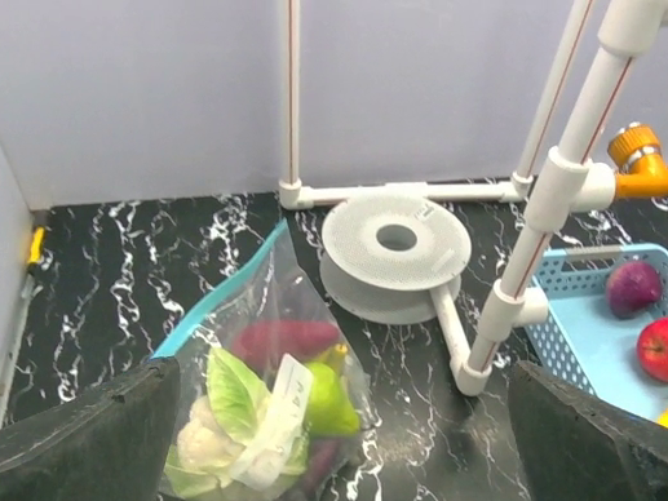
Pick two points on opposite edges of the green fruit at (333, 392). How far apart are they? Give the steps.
Real size ~ 6.2 cm
Edge pixels: (332, 434), (334, 369)
Size in pixels = sqrt((334 - 332)**2 + (434 - 369)**2) = 65 px
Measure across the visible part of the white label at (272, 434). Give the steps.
Real size ~ 11.6 cm
Edge pixels: (249, 485), (305, 366)
Size in pixels = sqrt((305 - 249)**2 + (485 - 366)**2) = 132 px
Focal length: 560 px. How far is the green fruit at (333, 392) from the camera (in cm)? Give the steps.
Depth = focal length * real size / size in pixels = 560 * 6.2 / 65 = 53.4 cm
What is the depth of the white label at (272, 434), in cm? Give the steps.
Depth = focal length * real size / size in pixels = 560 * 11.6 / 132 = 49.2 cm
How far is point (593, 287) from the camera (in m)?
0.776
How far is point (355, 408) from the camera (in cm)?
59.4
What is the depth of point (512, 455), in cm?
61.3
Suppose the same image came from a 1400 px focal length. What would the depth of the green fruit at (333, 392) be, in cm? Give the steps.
Depth = focal length * real size / size in pixels = 1400 * 6.2 / 65 = 133.5 cm
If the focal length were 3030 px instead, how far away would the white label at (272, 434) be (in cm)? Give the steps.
Depth = focal length * real size / size in pixels = 3030 * 11.6 / 132 = 266.3 cm
